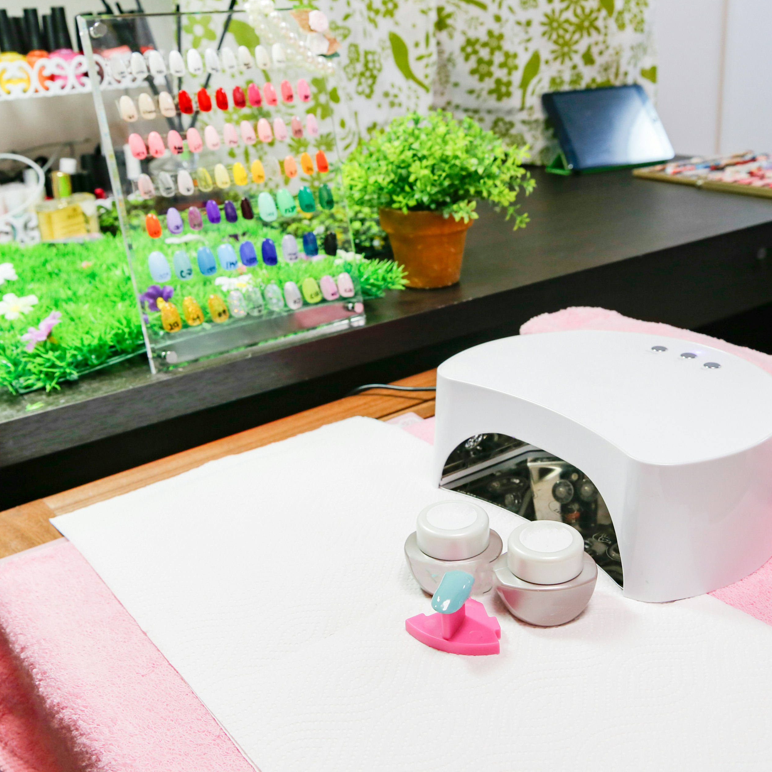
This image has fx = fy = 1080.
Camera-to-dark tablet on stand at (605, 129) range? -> 141.0 centimeters
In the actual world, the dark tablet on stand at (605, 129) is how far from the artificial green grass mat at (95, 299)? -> 79.5 centimeters
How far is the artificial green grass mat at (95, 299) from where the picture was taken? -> 83.6 centimeters
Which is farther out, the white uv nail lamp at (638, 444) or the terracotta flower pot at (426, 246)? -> the terracotta flower pot
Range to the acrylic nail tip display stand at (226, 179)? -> 76.7 centimeters
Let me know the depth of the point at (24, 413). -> 69.9 centimeters
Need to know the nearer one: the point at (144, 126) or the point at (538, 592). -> the point at (538, 592)
